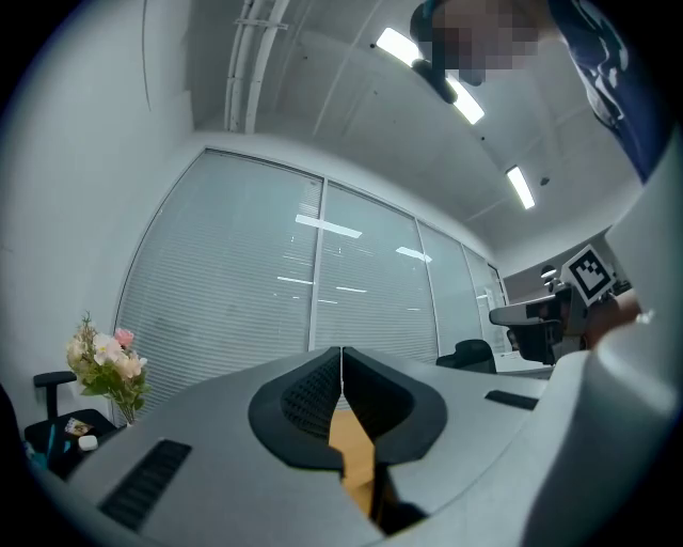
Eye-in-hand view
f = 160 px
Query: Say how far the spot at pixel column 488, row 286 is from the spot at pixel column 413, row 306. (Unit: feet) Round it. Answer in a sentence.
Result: The direct distance between the spot at pixel column 488, row 286 and the spot at pixel column 413, row 306 works out to 7 ft.
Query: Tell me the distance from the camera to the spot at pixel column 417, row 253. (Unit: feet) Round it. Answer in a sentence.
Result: Measured from the camera, the spot at pixel column 417, row 253 is 5 ft away.
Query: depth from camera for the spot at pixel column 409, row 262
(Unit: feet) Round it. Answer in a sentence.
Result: The camera's distance to the spot at pixel column 409, row 262 comes out to 5 ft.
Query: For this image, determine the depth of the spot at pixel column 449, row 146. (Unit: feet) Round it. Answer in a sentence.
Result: The scene depth at the spot at pixel column 449, row 146 is 5 ft.
